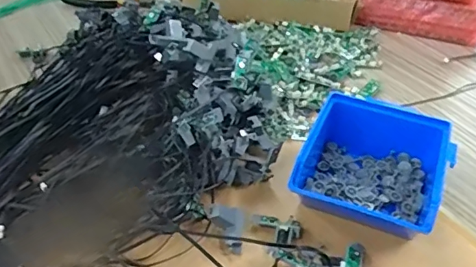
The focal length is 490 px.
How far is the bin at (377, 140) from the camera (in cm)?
44.0
